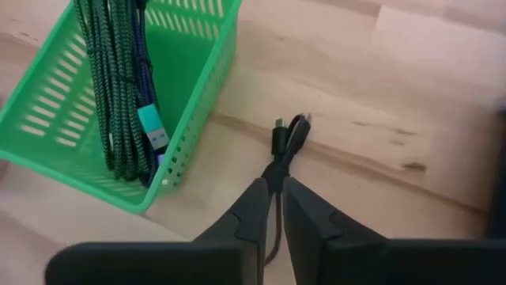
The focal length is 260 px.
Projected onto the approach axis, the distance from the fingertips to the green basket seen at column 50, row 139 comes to 7 centimetres.
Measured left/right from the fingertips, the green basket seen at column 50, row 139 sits 15 centimetres to the left.
